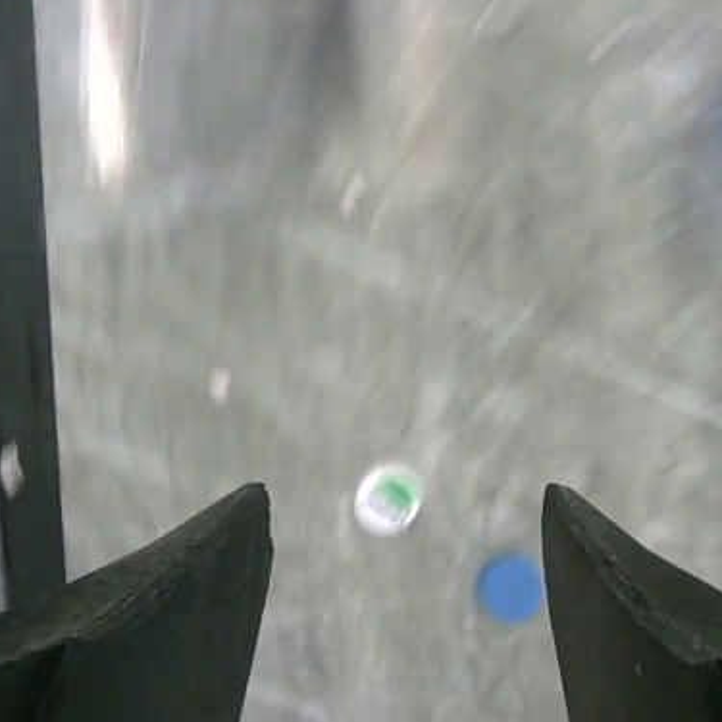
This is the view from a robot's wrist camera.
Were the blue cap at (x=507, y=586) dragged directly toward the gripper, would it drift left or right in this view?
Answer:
Left.
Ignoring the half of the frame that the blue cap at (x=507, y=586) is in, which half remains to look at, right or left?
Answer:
Left.
